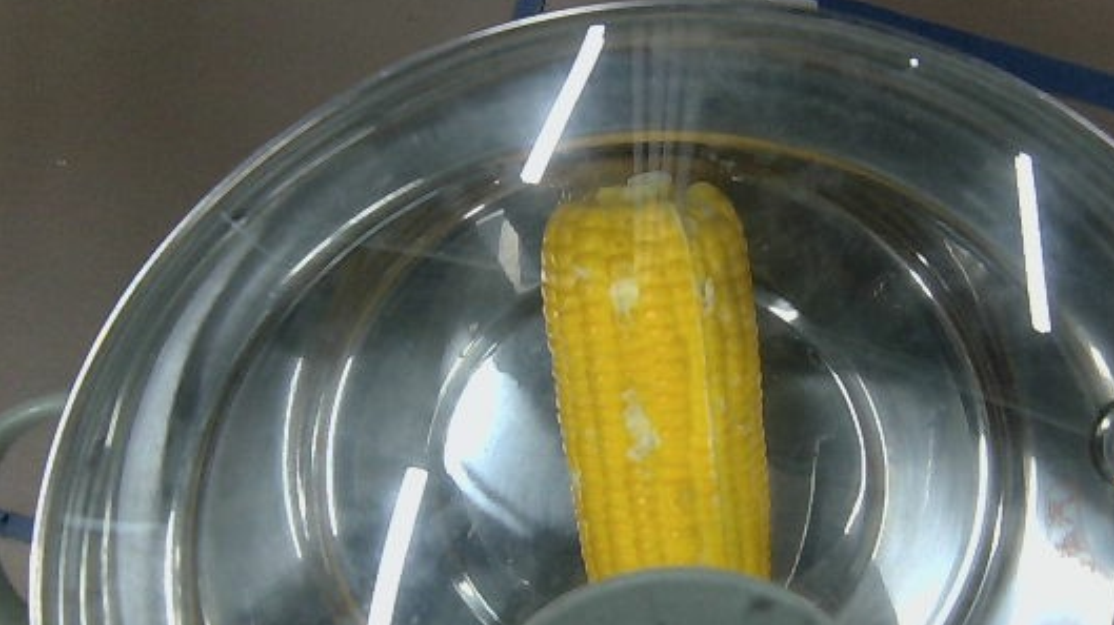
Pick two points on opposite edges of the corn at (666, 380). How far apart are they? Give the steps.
Actual span ≈ 5.0 cm
Opposite edges: (557, 392), (762, 370)
Span in the image = √((762 - 557)² + (392 - 370)²) = 206 px
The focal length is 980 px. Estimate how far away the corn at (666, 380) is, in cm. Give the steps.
Depth = focal length × actual span / span in the image = 980 × 5.0 / 206 = 23.8 cm
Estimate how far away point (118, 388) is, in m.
0.19
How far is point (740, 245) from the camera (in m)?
0.23
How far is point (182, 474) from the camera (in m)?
0.20
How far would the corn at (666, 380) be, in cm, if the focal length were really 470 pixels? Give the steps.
Depth = focal length × actual span / span in the image = 470 × 5.0 / 206 = 11.4 cm
